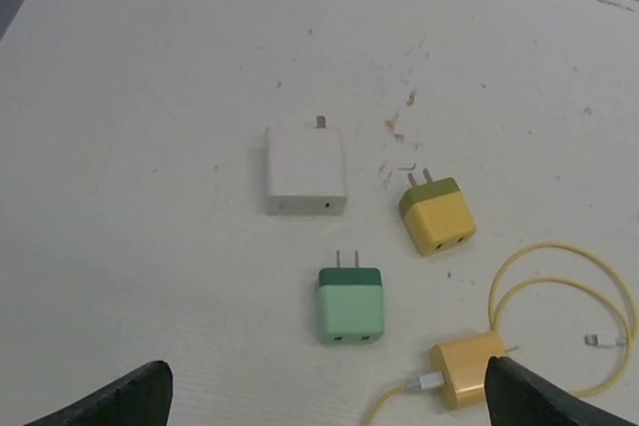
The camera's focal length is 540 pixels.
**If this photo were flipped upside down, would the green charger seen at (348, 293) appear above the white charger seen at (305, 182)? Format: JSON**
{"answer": "yes"}

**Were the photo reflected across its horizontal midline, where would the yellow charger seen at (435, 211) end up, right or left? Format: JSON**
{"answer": "right"}

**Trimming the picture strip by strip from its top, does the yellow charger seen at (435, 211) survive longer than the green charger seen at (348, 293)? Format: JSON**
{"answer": "no"}

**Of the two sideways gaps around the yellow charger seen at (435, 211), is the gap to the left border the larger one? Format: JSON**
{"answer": "yes"}

